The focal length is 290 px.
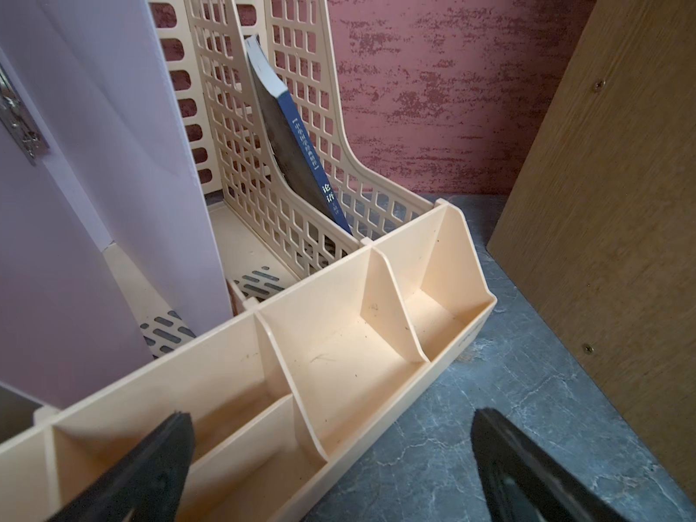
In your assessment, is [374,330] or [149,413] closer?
[149,413]

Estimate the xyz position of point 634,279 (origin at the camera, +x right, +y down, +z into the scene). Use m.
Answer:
(0.191, 0.012, 0.205)

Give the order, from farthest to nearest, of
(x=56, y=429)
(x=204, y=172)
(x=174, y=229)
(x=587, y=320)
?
(x=204, y=172) → (x=587, y=320) → (x=174, y=229) → (x=56, y=429)

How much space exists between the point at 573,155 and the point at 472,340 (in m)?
0.159

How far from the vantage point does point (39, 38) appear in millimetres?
138

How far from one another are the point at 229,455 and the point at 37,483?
6.4cm

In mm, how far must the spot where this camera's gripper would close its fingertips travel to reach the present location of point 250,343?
66

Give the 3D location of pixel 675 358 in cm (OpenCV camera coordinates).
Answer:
(19.7, 5.5, 18.7)

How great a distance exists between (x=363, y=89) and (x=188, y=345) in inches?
14.38

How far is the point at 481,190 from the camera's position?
48.6 cm

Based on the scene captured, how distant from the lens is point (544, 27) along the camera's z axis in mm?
355

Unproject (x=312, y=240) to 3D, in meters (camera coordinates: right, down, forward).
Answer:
(-0.030, -0.015, 0.238)

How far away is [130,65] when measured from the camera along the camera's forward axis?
9.6 centimetres

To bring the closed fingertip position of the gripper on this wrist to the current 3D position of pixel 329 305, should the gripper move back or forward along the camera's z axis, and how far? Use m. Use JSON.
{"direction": "forward", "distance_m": 0.085}

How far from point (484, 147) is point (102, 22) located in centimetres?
45.5

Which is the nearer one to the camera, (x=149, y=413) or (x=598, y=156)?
(x=149, y=413)

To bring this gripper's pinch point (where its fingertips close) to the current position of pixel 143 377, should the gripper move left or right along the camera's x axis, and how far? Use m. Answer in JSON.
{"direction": "left", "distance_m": 0.076}

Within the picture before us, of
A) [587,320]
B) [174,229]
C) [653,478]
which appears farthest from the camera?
[587,320]

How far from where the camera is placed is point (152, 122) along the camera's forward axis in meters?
0.107

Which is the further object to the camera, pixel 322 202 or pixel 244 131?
pixel 244 131

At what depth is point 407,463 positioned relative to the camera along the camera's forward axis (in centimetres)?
18.3

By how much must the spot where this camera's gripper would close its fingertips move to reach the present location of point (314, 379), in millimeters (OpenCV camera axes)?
(-16, 19, 85)

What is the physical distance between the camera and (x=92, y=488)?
0.201 ft

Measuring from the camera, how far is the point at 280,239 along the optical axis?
29.0 cm

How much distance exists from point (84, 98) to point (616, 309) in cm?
35.0

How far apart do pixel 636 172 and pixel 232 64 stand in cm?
29.7

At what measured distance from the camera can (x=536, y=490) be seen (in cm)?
6.9
